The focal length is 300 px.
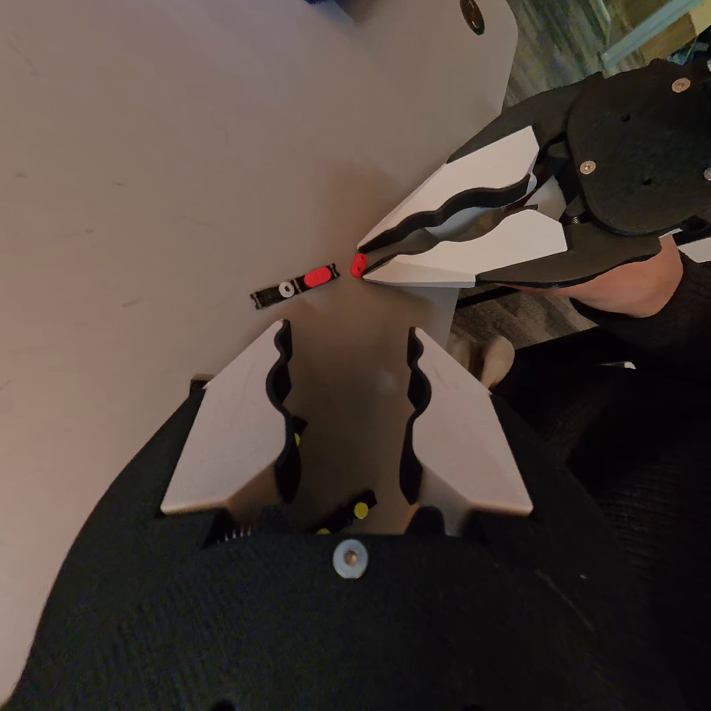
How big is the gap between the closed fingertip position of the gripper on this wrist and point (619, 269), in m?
0.163

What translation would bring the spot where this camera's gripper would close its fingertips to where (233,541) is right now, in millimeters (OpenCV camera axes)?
(-21, 47, -101)

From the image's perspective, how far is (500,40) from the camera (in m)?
0.303

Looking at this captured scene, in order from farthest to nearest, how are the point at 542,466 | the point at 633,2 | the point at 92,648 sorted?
the point at 633,2
the point at 542,466
the point at 92,648

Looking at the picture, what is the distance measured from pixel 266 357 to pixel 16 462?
9.3 centimetres

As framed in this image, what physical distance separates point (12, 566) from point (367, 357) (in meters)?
0.165

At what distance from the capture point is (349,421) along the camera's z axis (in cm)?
17.4

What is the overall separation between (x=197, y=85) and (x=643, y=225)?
0.701 ft

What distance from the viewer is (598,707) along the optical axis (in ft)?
0.121

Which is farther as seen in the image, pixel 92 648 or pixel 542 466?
pixel 542 466

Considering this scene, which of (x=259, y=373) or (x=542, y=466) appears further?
(x=259, y=373)

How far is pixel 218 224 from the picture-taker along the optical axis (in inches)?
5.74

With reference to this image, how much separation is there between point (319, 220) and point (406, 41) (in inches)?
7.08

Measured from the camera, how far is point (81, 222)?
0.389 ft

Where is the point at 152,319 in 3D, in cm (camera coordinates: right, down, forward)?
(-8.7, -1.6, 12.8)

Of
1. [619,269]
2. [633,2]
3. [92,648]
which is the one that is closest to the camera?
[92,648]

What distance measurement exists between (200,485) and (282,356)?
0.168 feet

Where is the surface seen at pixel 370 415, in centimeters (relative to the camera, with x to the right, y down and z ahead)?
(0.9, 3.7, 18.2)

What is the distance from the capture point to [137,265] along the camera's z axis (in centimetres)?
12.7

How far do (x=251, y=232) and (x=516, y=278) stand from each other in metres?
0.134

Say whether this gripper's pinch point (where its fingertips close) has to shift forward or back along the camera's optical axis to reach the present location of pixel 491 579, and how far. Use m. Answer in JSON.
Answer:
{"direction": "back", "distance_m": 0.105}

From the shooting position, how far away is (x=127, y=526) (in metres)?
0.058

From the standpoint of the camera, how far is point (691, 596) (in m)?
0.151

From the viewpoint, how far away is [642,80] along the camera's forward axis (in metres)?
0.127

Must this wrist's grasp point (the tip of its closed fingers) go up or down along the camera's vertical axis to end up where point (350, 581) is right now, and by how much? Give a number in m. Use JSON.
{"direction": "down", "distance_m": 0.051}

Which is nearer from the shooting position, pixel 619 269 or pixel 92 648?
pixel 92 648

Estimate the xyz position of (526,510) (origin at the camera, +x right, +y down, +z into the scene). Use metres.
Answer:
(0.035, 0.032, 0.061)
